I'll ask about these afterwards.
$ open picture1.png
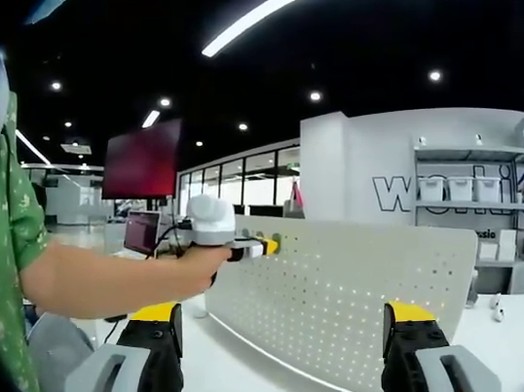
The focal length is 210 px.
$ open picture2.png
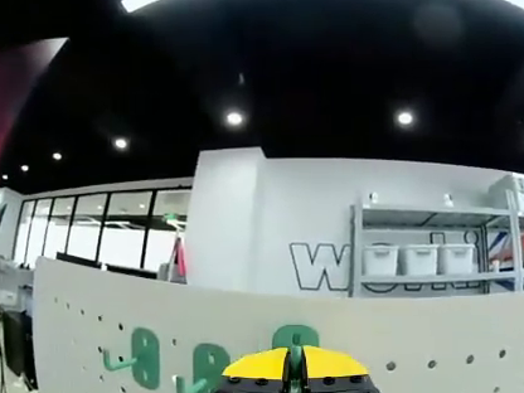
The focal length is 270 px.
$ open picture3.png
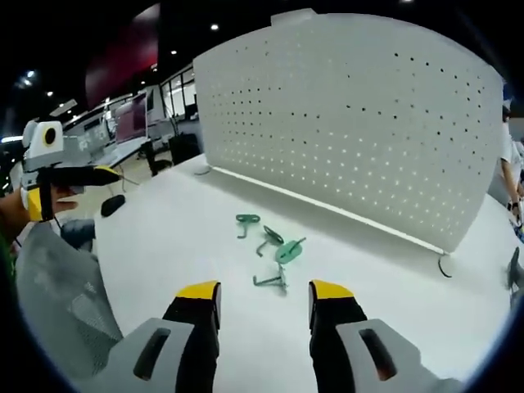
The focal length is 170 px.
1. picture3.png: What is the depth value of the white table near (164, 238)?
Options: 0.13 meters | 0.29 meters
0.29 meters
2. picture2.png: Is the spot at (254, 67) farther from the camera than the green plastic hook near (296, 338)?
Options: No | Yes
Yes
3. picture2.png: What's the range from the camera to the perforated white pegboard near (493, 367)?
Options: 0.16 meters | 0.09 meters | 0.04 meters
0.09 meters
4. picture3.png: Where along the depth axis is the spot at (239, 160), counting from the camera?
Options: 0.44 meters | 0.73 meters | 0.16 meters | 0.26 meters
0.44 meters
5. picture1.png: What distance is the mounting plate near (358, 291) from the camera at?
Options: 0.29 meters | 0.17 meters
0.29 meters
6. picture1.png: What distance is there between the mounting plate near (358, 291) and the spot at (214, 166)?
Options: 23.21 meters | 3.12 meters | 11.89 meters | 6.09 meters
6.09 meters
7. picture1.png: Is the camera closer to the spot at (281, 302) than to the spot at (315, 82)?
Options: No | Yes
Yes
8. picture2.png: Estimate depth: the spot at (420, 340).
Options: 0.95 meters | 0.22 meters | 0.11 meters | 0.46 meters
0.11 meters
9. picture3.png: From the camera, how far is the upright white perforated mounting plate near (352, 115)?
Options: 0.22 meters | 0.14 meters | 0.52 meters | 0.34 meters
0.22 meters
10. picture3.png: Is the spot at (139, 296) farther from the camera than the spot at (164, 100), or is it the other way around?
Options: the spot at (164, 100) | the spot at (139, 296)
the spot at (164, 100)
